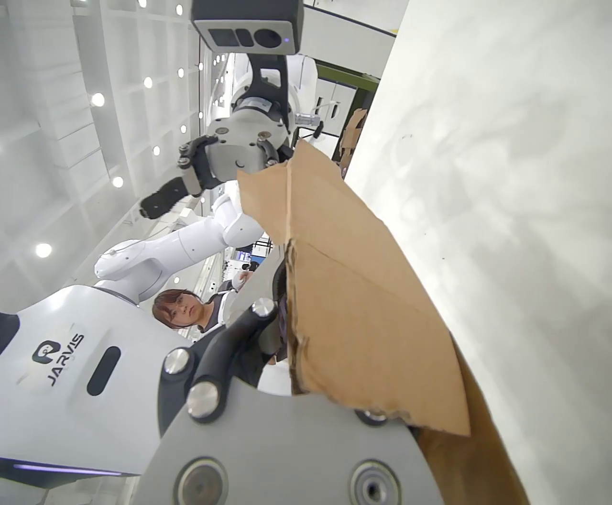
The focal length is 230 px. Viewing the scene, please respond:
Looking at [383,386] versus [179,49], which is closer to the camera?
[383,386]

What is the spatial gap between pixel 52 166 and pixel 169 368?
5374 mm

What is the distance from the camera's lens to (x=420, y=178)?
295mm

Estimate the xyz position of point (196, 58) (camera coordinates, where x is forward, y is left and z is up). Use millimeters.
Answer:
(6148, 2867, 5168)

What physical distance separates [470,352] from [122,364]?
456 millimetres

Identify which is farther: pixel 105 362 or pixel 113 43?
pixel 113 43

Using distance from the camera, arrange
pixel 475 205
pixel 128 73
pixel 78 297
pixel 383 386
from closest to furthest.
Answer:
pixel 383 386 → pixel 475 205 → pixel 78 297 → pixel 128 73

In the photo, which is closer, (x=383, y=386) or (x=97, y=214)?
(x=383, y=386)

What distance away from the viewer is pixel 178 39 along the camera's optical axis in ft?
17.650

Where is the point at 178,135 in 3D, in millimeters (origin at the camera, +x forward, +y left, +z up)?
(6200, 3314, 2919)

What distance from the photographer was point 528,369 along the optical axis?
14.3 cm

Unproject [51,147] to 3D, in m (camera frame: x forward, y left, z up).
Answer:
(3.377, 3.998, 1.517)

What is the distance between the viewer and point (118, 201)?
480.1 centimetres

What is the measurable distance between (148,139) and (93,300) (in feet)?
20.627

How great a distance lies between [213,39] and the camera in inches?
5.68

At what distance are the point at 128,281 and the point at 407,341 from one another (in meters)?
0.575

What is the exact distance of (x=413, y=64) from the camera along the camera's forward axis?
0.338 meters

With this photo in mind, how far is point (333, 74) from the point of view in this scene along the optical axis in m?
0.718

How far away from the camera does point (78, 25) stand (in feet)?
10.439

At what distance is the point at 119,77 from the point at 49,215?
2.900 metres

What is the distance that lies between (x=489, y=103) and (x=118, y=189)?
20.247 feet

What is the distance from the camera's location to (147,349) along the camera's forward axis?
0.364m

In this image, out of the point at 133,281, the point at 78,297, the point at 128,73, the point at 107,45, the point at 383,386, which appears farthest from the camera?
the point at 128,73
